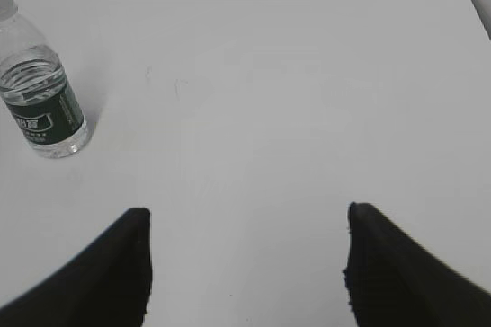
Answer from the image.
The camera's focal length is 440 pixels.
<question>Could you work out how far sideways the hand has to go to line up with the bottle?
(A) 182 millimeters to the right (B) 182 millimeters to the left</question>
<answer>B</answer>
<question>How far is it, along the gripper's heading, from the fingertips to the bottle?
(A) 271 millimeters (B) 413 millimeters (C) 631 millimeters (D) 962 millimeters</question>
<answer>A</answer>
